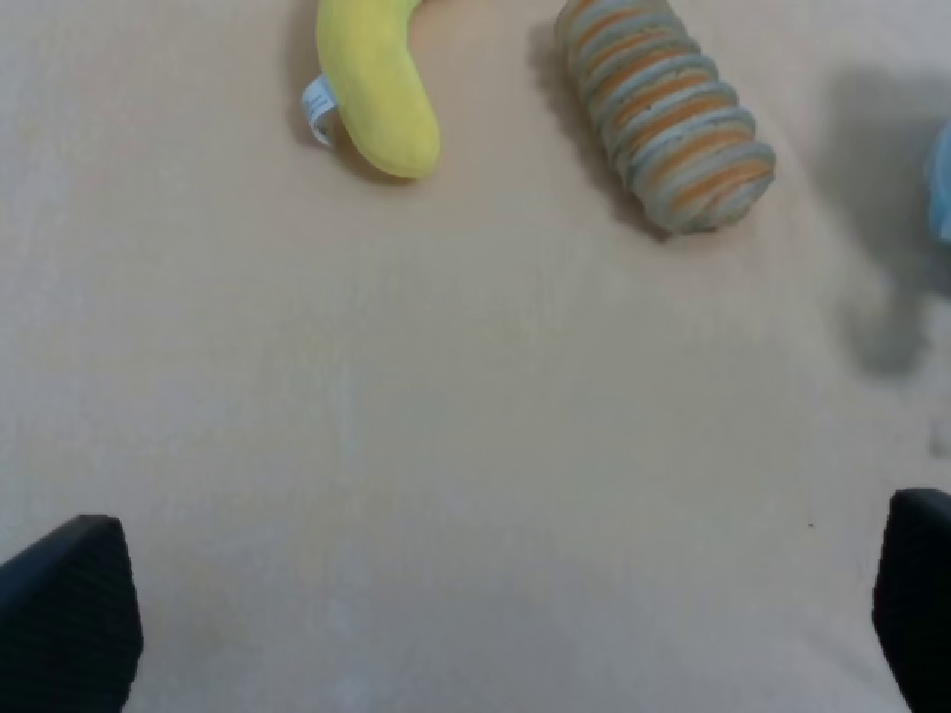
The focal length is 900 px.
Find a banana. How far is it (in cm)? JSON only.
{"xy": [388, 118], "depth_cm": 41.4}
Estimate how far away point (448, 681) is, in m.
0.333
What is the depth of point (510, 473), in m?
0.371
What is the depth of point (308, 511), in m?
0.363
